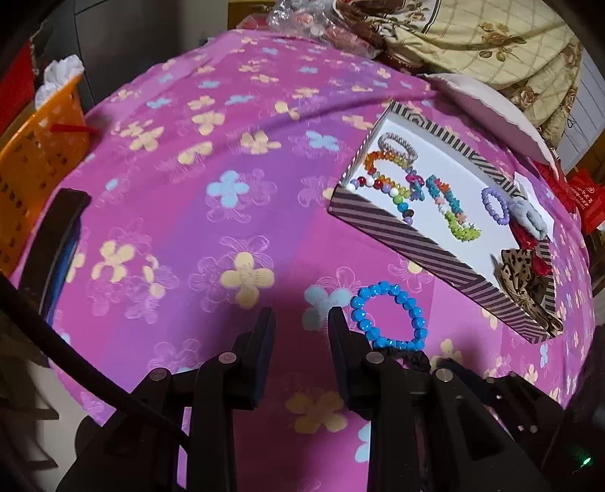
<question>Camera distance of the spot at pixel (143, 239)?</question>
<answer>about 16.8 centimeters</answer>
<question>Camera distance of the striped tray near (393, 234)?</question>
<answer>about 18.1 centimeters</answer>
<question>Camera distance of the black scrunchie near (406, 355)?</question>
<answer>about 15.5 centimeters</answer>
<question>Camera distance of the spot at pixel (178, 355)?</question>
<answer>about 13.7 centimeters</answer>
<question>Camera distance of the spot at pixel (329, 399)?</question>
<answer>about 14.0 centimeters</answer>
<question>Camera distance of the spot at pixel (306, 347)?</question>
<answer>about 15.4 centimeters</answer>
